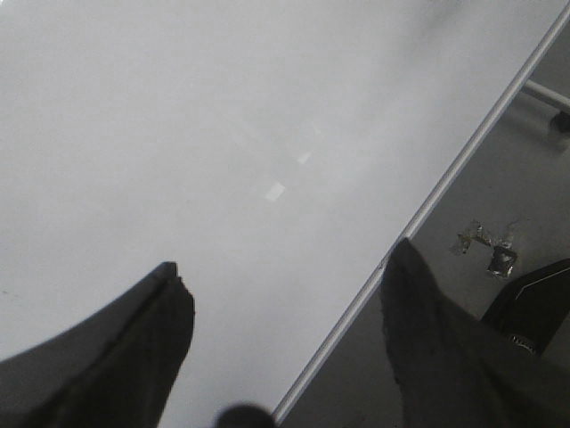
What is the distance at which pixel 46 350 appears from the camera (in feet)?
0.240

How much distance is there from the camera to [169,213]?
0.296 m

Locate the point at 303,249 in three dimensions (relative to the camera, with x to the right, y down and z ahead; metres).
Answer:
(0.015, 0.047, 0.371)

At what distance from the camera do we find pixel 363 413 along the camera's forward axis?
1022 mm

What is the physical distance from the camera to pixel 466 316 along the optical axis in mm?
87

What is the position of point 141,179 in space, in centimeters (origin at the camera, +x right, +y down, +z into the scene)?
(-9.2, -0.9, 27.8)

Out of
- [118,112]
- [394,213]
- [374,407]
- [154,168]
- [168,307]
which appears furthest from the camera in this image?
[374,407]

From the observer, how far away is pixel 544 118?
115.4cm

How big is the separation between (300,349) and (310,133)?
0.673 feet

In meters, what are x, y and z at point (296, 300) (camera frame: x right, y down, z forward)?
(0.009, 0.093, 0.386)

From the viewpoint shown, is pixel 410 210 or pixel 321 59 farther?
pixel 410 210

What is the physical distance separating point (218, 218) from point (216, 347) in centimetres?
11.2

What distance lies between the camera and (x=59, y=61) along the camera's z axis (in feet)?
0.767

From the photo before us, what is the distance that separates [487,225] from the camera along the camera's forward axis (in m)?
1.101

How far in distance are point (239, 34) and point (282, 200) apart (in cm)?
12.7

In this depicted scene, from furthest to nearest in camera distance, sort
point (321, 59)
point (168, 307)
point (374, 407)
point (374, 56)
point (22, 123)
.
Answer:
point (374, 407) → point (374, 56) → point (321, 59) → point (22, 123) → point (168, 307)

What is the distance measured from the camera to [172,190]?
0.292m

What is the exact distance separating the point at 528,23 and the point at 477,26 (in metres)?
0.083

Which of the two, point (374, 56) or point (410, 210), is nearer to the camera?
point (374, 56)

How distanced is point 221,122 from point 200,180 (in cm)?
4.2

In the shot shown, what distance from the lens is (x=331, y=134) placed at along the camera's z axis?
0.347 metres

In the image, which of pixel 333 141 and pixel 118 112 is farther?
pixel 333 141

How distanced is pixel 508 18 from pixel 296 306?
13.29 inches
